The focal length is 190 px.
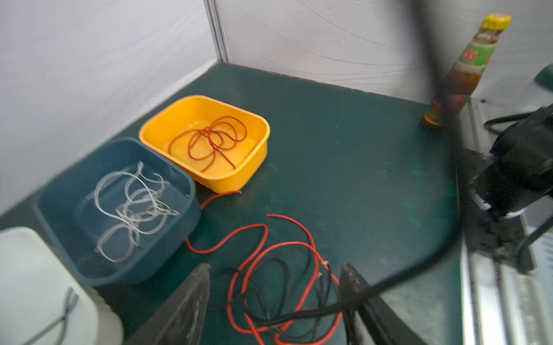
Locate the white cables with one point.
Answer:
(132, 209)

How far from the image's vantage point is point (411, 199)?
32.8 centimetres

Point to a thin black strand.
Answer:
(311,311)

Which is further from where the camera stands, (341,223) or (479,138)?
(479,138)

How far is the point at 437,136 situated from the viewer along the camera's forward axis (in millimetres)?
415

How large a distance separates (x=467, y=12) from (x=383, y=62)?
16.4 cm

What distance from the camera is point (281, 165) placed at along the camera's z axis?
15.37 inches

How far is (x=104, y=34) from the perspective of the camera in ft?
1.402

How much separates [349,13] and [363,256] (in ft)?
1.741

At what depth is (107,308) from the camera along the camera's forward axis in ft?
0.778

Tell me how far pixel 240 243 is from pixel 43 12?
517 millimetres

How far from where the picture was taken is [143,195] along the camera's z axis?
361 millimetres

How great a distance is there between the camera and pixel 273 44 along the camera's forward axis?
63.2 cm

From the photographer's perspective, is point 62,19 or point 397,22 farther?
point 397,22

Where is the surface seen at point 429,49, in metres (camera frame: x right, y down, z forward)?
(0.375, -0.261, 0.460)

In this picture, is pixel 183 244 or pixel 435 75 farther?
pixel 435 75

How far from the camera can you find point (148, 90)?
0.552 m

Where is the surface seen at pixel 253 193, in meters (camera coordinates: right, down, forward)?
(-0.034, 0.046, 0.354)

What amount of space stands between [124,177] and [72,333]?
234 millimetres
